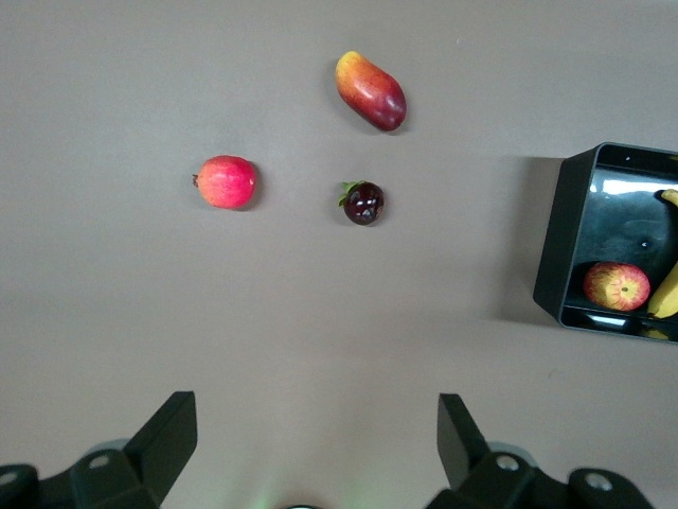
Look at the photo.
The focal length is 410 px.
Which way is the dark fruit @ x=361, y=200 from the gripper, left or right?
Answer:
Right
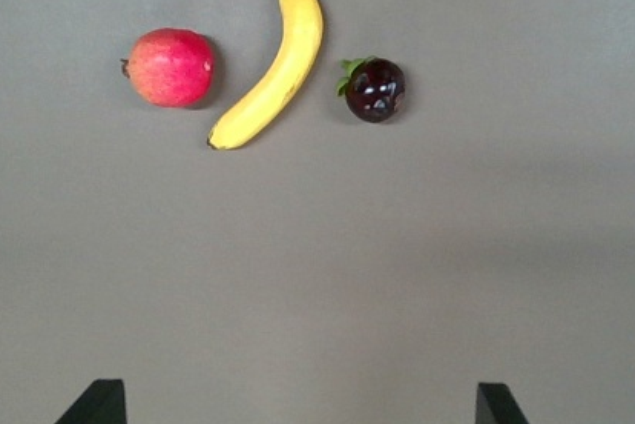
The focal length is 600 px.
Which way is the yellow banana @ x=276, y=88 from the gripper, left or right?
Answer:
Left
